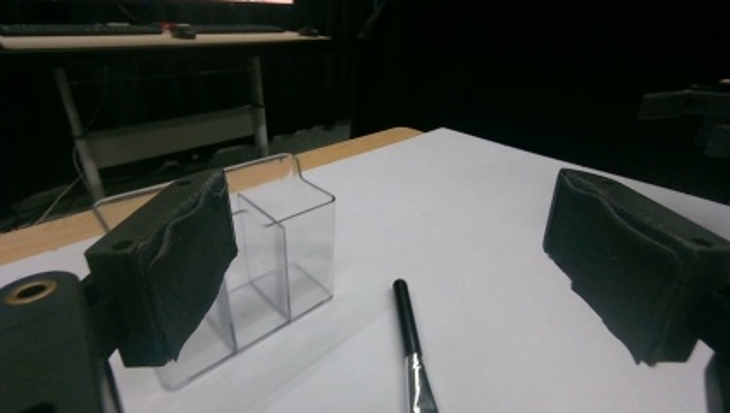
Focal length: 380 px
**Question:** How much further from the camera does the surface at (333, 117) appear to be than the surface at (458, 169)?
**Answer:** 2.269 m

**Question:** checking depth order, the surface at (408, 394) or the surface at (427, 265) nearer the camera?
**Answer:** The surface at (408, 394)

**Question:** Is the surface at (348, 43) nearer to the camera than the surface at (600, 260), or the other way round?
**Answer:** The surface at (600, 260)

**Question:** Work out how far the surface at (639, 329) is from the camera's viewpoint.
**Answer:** 0.072 m

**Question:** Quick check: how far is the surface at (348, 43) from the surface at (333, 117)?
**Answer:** 1.387 m

